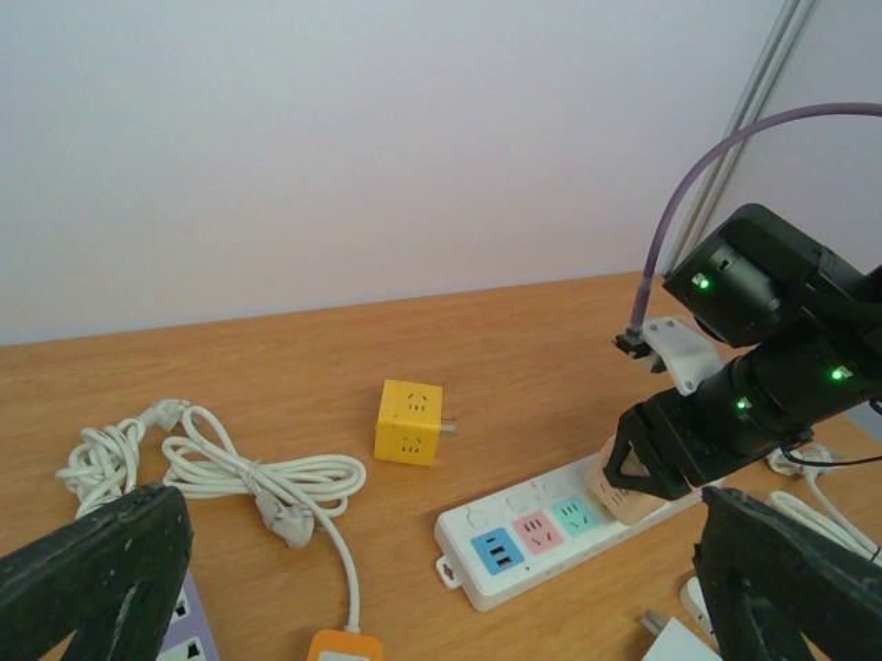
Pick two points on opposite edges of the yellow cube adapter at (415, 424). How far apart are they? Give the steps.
True size: about 7.7 cm
Endpoints: (410, 463), (422, 384)
Size in the image = sqrt((422 - 410)^2 + (463 - 384)^2) = 80 px
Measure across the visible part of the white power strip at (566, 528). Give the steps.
True size: about 8.0 cm
Endpoints: (540, 475), (582, 560)
Size in the image = sqrt((582 - 540)^2 + (560 - 475)^2) = 95 px
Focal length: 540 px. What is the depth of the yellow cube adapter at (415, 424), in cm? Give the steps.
Distance = focal length * true size / size in the image = 540 * 7.7 / 80 = 52.0 cm
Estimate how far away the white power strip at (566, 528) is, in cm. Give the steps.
Distance = focal length * true size / size in the image = 540 * 8.0 / 95 = 45.5 cm
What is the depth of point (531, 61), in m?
0.629
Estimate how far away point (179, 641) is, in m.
0.348
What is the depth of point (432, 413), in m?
0.508
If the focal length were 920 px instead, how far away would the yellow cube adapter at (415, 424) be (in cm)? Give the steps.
Distance = focal length * true size / size in the image = 920 * 7.7 / 80 = 88.5 cm
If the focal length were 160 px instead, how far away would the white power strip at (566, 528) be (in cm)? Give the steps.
Distance = focal length * true size / size in the image = 160 * 8.0 / 95 = 13.5 cm
